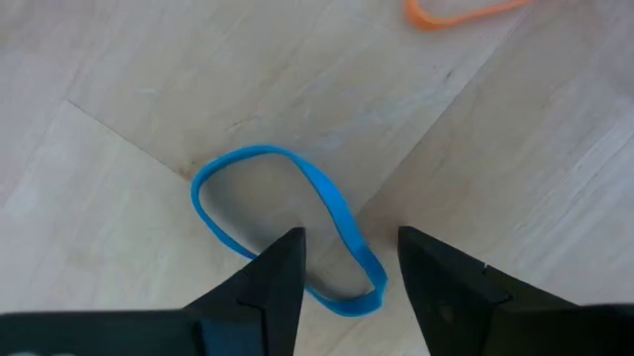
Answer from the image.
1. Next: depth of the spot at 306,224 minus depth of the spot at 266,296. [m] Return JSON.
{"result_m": 0.041}
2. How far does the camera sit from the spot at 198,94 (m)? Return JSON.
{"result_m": 0.091}
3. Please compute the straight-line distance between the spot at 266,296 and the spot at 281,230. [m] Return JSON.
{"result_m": 0.042}
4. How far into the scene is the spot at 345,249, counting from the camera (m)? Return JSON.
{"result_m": 0.106}
